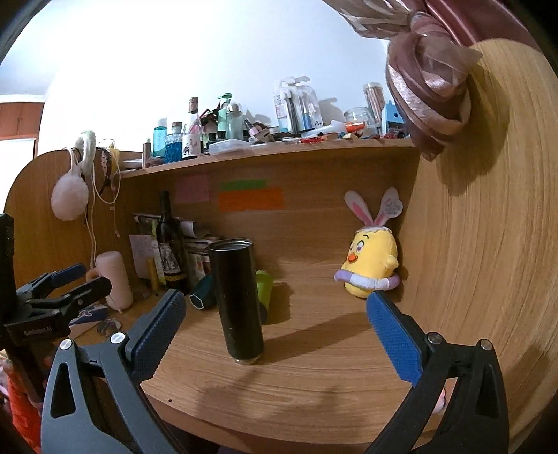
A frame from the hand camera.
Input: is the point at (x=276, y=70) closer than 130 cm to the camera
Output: Yep.
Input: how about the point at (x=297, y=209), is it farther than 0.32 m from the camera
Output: Yep.
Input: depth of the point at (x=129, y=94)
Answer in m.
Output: 0.671 m.
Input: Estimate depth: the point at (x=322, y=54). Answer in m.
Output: 0.496 m.
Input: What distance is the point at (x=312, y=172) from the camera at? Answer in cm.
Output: 58.5 cm.
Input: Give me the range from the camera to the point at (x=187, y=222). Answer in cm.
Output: 57.4 cm.
